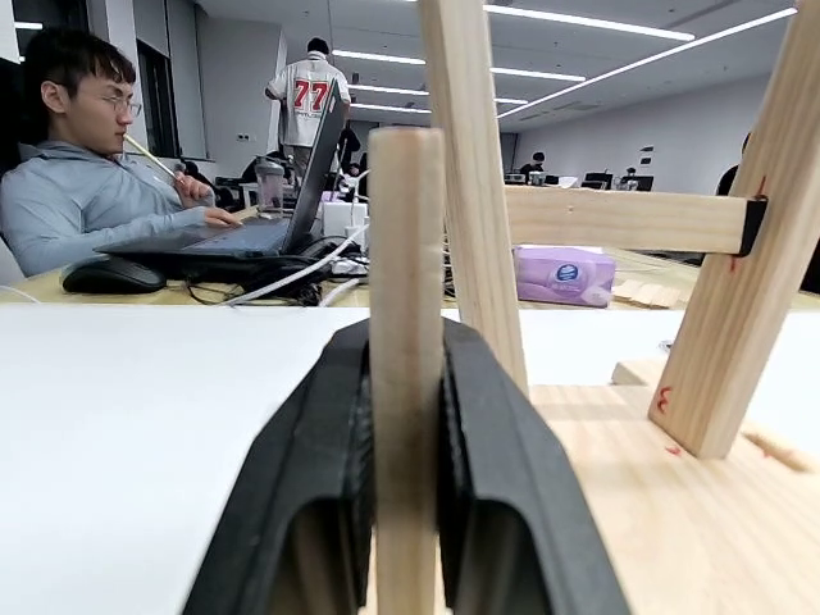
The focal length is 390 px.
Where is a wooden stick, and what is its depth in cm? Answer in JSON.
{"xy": [408, 156], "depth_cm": 6.3}
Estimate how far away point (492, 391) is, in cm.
6.7
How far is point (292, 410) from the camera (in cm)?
6.5
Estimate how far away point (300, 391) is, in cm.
6.8
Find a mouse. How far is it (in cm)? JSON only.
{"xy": [141, 278], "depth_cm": 44.5}
